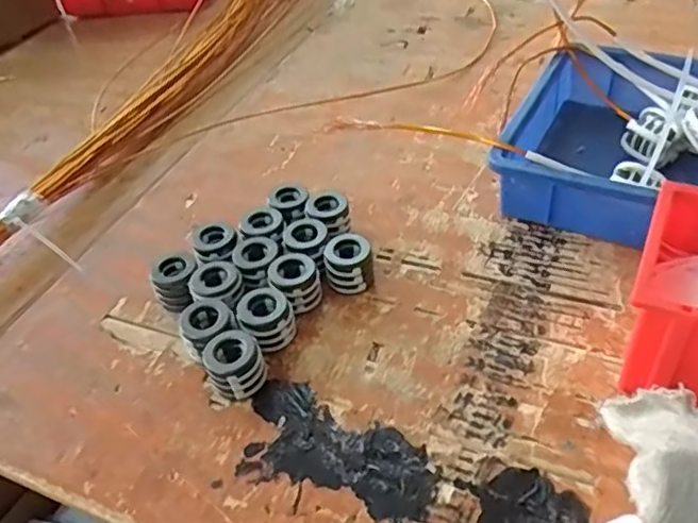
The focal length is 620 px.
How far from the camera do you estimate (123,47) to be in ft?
4.092

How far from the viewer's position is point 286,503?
0.481 metres

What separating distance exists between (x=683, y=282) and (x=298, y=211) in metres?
0.385

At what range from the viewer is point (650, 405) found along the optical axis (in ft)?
1.401

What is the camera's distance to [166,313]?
646mm

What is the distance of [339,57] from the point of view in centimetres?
103.0

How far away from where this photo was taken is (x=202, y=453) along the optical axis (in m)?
0.521

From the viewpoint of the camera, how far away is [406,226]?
0.711 m

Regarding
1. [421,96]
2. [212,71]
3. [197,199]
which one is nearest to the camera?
[197,199]

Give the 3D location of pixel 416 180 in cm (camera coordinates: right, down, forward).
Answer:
(8.5, -10.2, 77.8)

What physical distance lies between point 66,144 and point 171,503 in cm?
68.8

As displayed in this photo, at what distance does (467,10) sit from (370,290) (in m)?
0.748

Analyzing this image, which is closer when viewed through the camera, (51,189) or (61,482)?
(61,482)

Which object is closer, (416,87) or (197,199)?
(197,199)

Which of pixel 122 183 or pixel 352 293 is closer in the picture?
pixel 352 293

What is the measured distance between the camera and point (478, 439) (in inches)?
19.76

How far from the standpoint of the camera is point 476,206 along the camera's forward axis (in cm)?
72.7

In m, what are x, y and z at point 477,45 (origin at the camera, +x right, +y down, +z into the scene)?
(0.220, -0.371, 1.061)

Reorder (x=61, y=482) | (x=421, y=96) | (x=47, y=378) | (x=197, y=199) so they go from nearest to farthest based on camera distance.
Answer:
1. (x=61, y=482)
2. (x=47, y=378)
3. (x=197, y=199)
4. (x=421, y=96)

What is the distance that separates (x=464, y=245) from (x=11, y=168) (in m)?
0.638

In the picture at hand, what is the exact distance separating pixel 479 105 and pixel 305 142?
24.4cm

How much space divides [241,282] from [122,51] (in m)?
0.837

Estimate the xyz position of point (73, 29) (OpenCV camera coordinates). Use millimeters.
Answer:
(-592, -501, 1333)
